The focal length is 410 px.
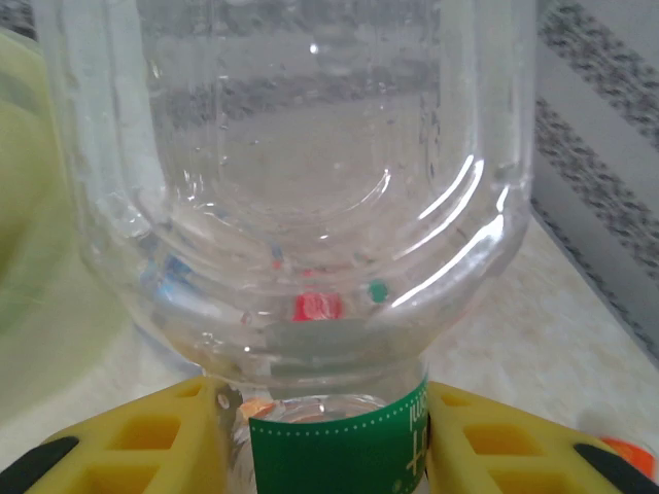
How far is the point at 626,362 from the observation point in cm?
58.7

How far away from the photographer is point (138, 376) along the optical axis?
42.4 cm

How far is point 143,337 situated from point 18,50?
30.7 cm

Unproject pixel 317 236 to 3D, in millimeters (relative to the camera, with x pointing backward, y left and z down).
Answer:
(-233, 3, -8)

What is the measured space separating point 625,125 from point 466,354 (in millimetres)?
431

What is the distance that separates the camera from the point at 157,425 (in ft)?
0.23

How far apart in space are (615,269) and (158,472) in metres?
0.81

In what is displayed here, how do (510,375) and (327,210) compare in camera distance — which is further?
(510,375)

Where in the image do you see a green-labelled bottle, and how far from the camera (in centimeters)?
(299, 206), 22.7 centimeters

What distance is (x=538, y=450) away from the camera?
6.3 cm

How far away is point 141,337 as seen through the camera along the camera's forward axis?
0.45m

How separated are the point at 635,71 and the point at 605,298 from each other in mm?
357

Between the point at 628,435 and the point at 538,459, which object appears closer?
the point at 538,459

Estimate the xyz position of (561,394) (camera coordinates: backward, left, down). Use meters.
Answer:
(-0.534, -0.319, 0.192)

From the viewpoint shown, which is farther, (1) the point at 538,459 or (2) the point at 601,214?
(2) the point at 601,214

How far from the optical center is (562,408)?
525 mm

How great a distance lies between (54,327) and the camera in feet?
1.32

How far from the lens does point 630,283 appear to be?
66.3 cm
